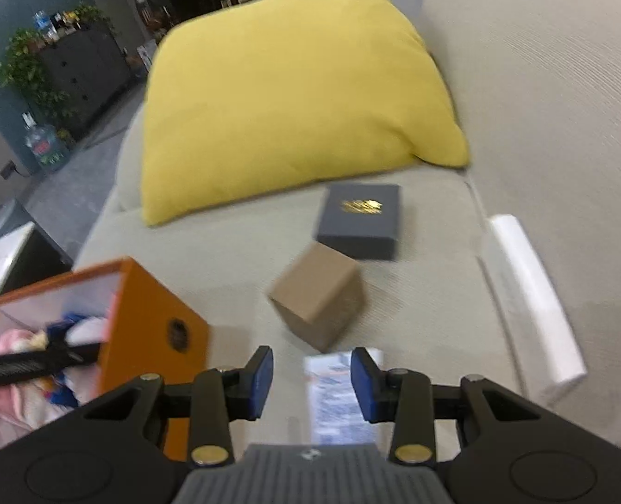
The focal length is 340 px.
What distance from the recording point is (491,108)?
0.31 meters

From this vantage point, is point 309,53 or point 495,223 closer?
point 495,223

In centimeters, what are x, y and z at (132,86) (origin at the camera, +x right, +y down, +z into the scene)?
(-192.0, -183.2, 315.7)

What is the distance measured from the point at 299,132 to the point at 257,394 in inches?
13.41

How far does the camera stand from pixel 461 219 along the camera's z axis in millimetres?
343

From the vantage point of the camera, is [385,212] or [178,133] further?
[178,133]

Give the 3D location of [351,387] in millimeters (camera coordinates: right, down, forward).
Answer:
(30, 97, 238)

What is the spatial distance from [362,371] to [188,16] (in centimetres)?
513.8

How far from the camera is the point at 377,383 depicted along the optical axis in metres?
0.10

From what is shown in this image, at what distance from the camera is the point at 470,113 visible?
0.36 meters

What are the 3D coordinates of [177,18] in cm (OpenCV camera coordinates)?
(-175.7, -316.4, 368.3)

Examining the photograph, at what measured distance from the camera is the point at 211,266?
38.6cm

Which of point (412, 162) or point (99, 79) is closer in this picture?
point (412, 162)

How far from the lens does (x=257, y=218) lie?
0.41 m

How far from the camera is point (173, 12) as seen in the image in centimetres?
362.1

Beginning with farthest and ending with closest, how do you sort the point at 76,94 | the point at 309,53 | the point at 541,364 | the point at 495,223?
the point at 76,94, the point at 309,53, the point at 495,223, the point at 541,364

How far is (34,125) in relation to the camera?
2.06 meters

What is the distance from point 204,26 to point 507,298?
0.55 meters

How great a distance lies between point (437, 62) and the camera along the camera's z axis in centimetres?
45.3

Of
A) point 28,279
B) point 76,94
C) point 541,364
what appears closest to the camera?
point 541,364

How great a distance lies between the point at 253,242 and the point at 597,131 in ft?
1.14

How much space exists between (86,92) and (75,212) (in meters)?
1.65

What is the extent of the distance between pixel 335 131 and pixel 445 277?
0.653 ft
